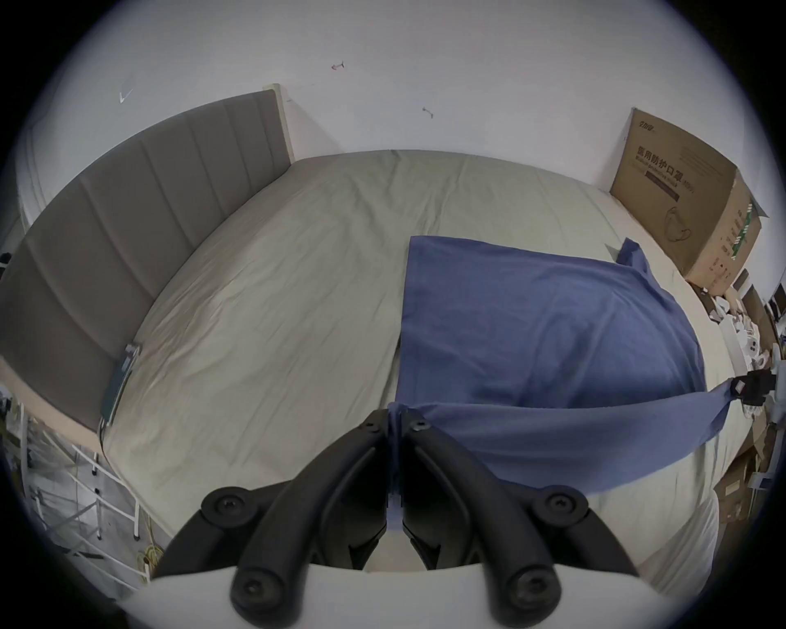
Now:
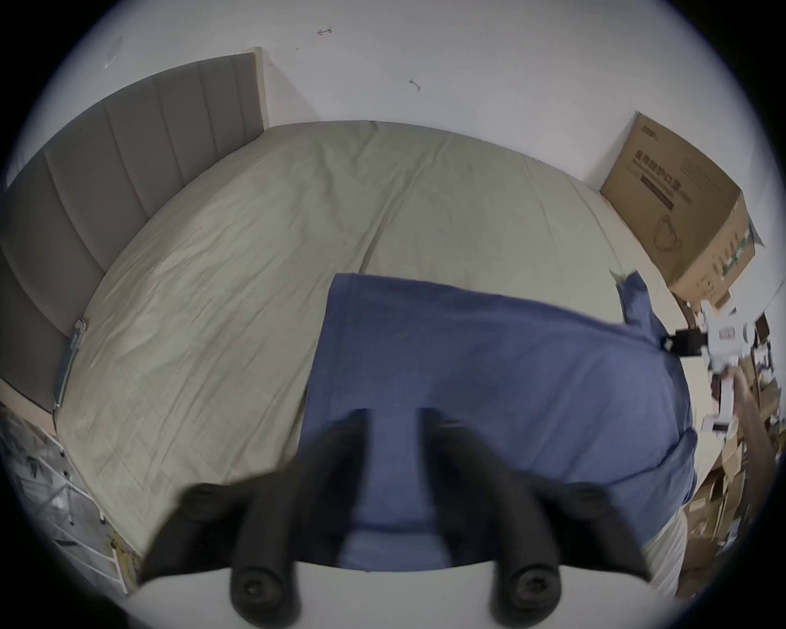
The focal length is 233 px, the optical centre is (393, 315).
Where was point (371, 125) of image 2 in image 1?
[393, 155]
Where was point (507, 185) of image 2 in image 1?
[525, 202]
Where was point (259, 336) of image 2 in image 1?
[336, 350]
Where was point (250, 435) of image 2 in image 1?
[337, 431]
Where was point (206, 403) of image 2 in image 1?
[291, 408]
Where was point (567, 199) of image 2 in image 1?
[580, 207]
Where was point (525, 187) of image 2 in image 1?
[540, 202]
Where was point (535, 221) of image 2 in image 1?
[552, 234]
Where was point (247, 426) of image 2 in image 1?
[333, 424]
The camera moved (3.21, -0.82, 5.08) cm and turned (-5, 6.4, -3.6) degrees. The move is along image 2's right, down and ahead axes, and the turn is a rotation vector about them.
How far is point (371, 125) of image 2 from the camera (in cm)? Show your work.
In image 1: (393, 155)
Lens distortion: too large to triangulate
Depth ~ 60.8 cm
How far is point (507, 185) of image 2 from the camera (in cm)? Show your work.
In image 1: (525, 202)
Lens distortion: too large to triangulate
Depth ~ 42.8 cm
